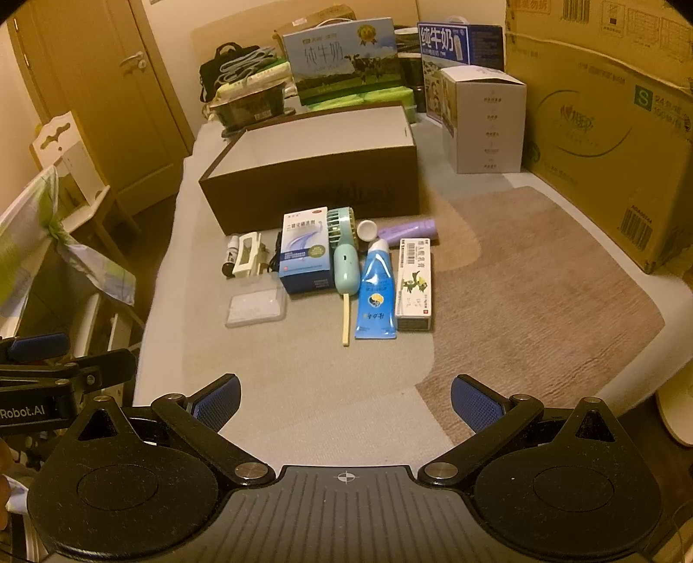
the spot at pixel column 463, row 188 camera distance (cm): 52.0
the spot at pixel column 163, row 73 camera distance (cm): 132.1
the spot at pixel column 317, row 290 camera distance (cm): 42.2
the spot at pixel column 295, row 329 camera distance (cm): 38.8
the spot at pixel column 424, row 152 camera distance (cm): 62.9
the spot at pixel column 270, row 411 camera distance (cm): 32.4
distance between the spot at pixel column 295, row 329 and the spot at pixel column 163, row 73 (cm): 193.1
